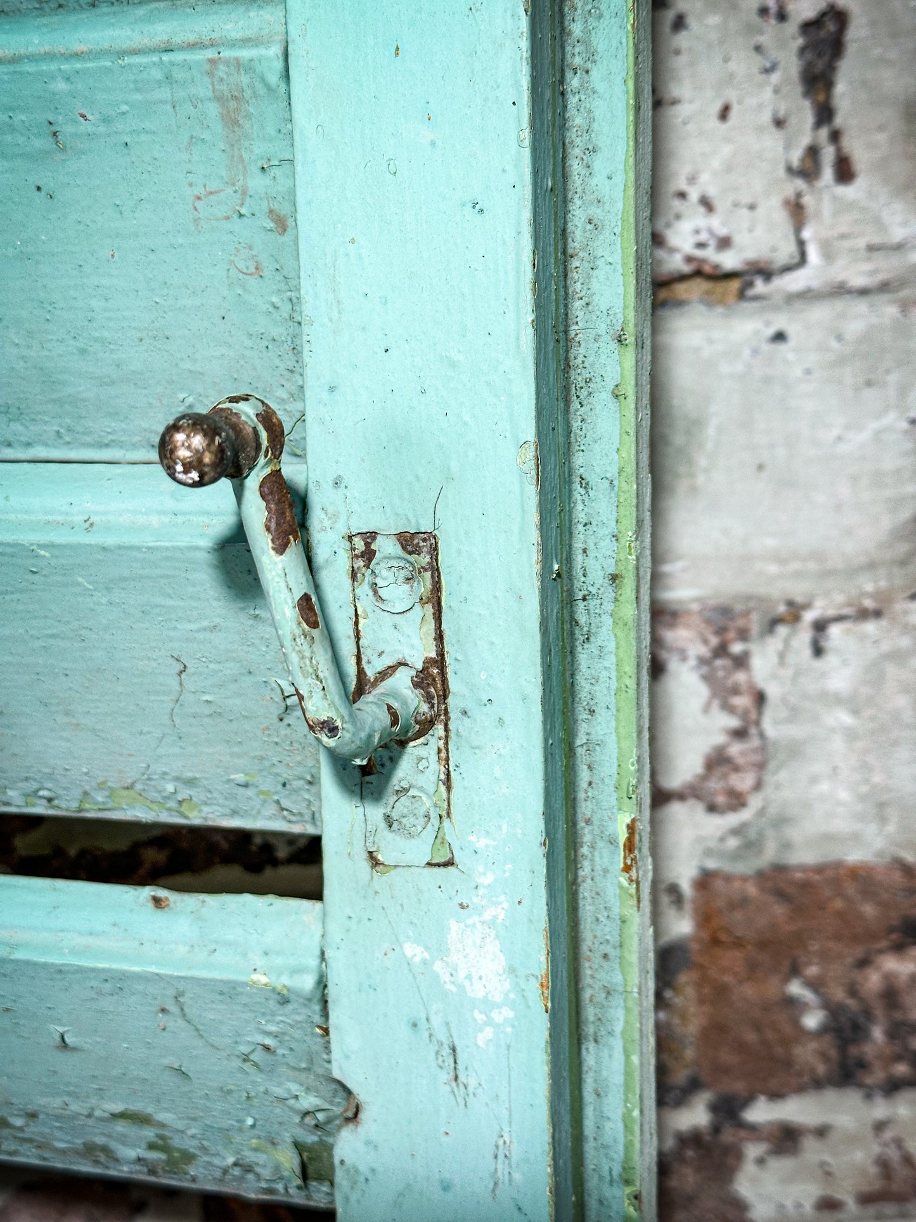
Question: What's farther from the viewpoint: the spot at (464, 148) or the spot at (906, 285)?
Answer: The spot at (906, 285)

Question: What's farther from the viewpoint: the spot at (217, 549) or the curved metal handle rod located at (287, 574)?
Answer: The spot at (217, 549)

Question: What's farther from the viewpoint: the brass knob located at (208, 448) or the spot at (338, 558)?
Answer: The spot at (338, 558)

